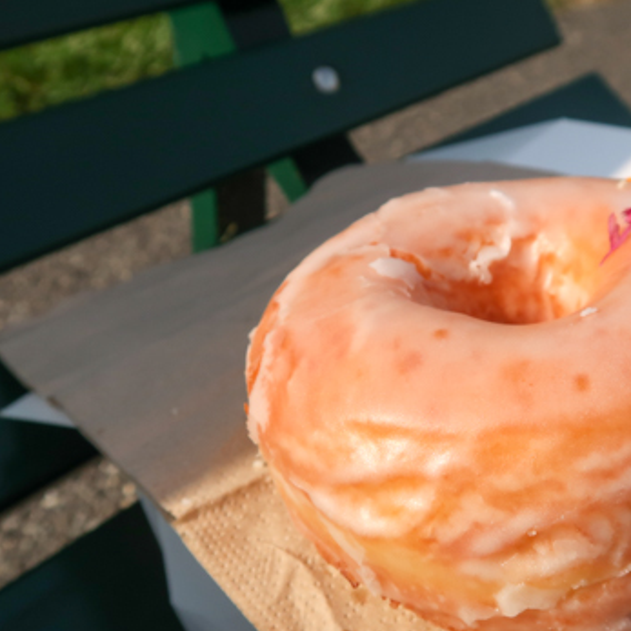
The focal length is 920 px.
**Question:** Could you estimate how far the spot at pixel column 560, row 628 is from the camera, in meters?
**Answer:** 0.142 meters

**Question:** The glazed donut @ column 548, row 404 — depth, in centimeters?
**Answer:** 13.4 centimeters

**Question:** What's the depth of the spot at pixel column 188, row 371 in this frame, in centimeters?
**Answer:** 19.7 centimeters

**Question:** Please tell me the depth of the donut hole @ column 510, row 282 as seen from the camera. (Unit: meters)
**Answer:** 0.175 meters

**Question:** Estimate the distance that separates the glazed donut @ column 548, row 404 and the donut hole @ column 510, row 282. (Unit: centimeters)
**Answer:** 4.6 centimeters

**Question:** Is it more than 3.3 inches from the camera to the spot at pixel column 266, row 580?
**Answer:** yes

